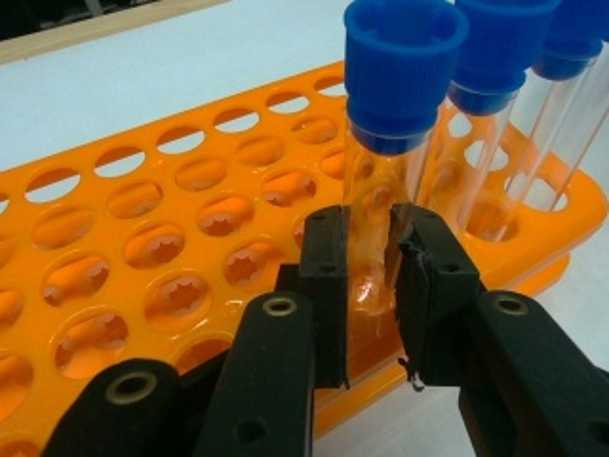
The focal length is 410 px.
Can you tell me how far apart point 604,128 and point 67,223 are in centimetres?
26.4

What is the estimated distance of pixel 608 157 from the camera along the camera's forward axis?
0.206 metres

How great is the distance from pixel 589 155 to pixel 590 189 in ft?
0.335

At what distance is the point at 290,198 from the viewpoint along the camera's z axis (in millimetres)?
138

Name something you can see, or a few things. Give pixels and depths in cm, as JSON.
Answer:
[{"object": "blue-capped tube", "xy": [385, 143], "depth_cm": 5.7}]

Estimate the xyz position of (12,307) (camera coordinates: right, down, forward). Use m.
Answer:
(-0.080, 0.022, 0.118)

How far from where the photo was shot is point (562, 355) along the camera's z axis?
0.056 m

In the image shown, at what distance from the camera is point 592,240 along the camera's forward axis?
17.3cm

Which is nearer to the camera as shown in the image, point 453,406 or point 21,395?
point 21,395

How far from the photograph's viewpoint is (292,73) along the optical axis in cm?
27.7

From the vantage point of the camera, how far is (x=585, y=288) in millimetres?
158

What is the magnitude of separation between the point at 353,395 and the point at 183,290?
0.054 m

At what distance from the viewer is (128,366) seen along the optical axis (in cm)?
6.3

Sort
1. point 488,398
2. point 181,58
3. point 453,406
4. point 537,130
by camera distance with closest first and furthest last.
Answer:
point 488,398, point 537,130, point 453,406, point 181,58

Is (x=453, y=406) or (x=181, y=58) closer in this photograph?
(x=453, y=406)

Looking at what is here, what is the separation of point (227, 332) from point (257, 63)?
0.763ft

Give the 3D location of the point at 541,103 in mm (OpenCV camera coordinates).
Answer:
(53, -28, 89)

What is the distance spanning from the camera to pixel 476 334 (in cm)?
6.7
